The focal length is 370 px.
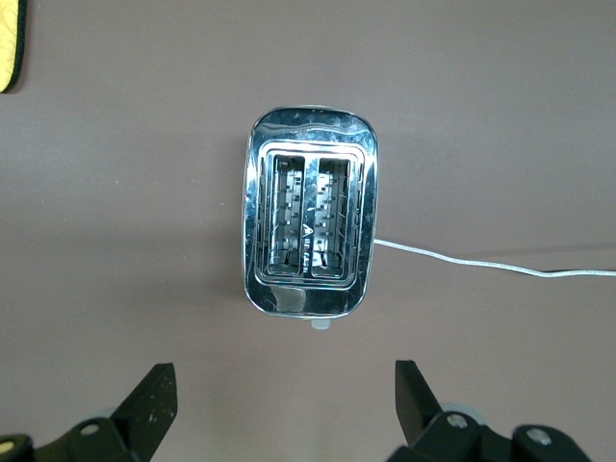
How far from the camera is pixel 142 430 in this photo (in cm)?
12.3

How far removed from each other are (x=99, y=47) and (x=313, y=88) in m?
0.34

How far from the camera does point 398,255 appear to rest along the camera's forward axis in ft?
2.04

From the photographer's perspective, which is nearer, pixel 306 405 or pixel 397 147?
pixel 397 147

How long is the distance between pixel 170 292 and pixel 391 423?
0.45 metres

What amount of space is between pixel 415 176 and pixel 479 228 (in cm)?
14.0

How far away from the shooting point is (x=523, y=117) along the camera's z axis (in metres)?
0.60

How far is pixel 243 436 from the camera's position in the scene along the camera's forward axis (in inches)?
26.08

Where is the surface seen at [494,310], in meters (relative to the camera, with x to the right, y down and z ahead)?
(0.317, 0.134, 0.637)

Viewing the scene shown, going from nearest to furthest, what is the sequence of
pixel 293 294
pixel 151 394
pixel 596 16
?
pixel 151 394, pixel 293 294, pixel 596 16

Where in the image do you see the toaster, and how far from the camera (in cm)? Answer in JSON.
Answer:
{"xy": [310, 225], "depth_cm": 43.7}

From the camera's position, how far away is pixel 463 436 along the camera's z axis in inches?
3.86

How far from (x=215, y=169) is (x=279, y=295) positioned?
10.24 inches

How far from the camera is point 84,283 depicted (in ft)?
2.04

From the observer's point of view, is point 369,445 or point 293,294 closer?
point 293,294

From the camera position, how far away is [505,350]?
0.65 meters

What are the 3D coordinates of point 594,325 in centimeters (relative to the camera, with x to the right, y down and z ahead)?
(49.5, 16.3, 64.3)

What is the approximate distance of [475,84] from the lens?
0.59 meters
